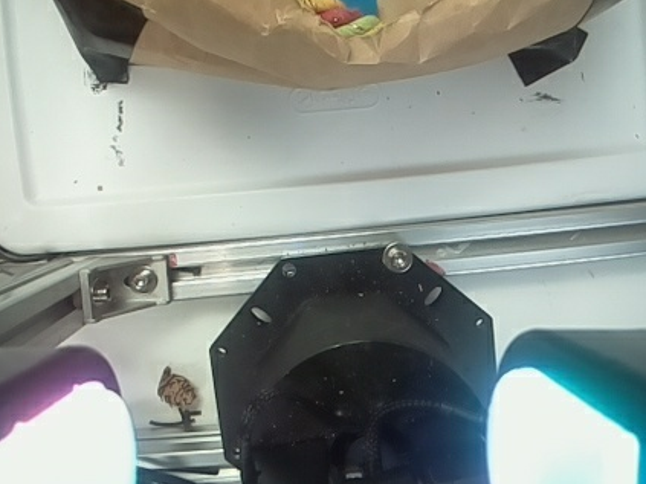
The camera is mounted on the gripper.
**How far is it from the point at 245,238 over to the point at 31,238? Measure in centimetres. Roughly is fine. Return JSON.**
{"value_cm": 12}

**the point at 352,240 further than 10cm from cam
Return JSON.**
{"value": true}

**Where in the image do you see the white tray, and how far from the camera (in centimetres)? Return JSON.**
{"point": [332, 148], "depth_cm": 28}

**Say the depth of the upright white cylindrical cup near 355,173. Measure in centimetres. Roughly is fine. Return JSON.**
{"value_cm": null}

**Point to an aluminium rail. Return JSON.**
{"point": [561, 248]}

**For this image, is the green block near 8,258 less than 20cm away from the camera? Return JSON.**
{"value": null}

